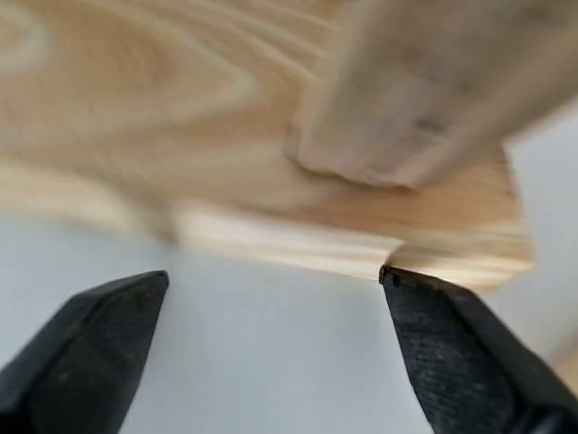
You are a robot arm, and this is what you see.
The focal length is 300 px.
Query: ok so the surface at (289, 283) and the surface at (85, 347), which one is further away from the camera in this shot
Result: The surface at (289, 283)
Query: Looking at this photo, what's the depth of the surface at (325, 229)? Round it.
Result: 3 in
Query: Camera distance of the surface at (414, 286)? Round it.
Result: 3 in
